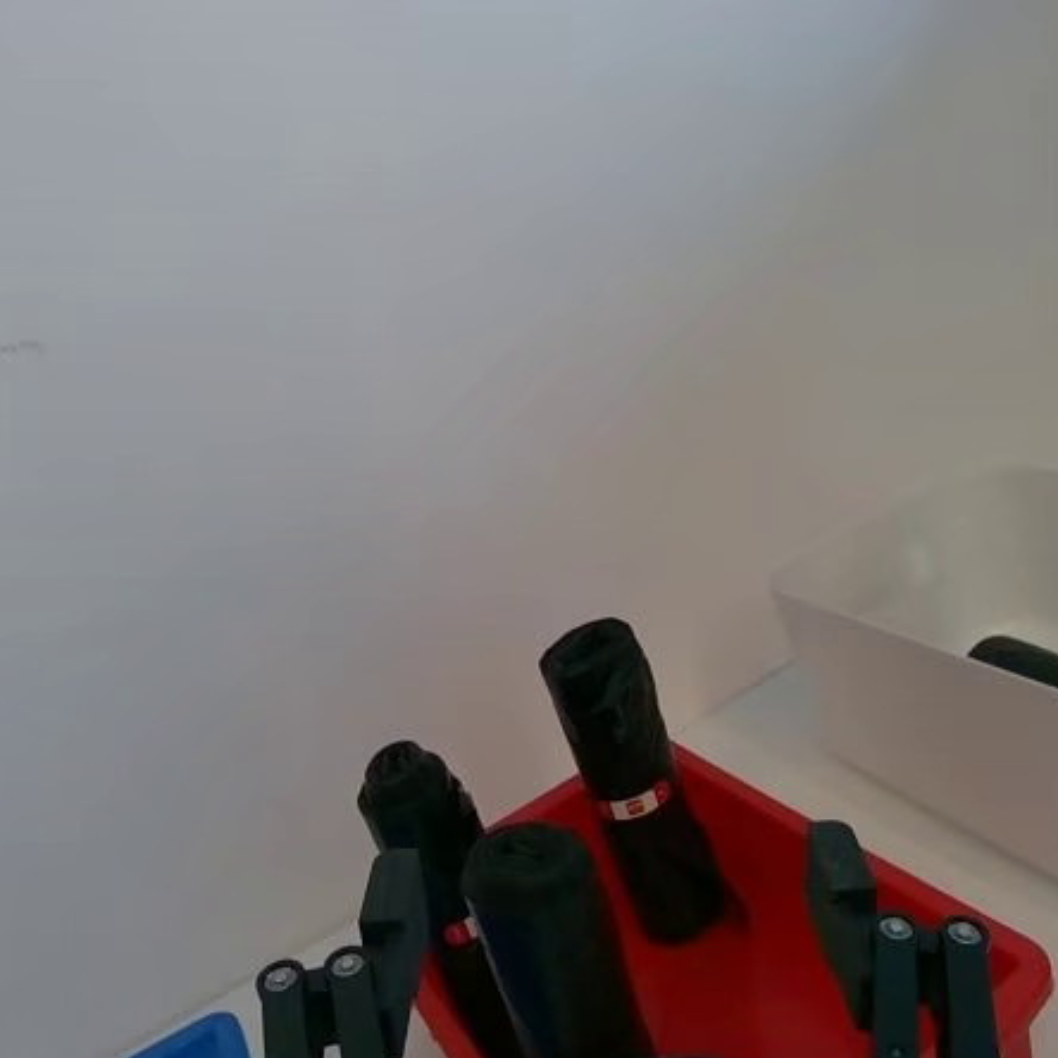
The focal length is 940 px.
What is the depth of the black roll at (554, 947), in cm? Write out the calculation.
Real span ≈ 3.7 cm
Edges: (495, 967), (612, 928)
Span in the image = √((612 − 495)² + (967 − 928)²) = 123 px
Distance from the camera = focal length × real span ÷ span in the image = 940 × 3.7 ÷ 123 = 28.3 cm
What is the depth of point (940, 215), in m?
0.665
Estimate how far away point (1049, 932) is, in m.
0.402
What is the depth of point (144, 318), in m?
0.437
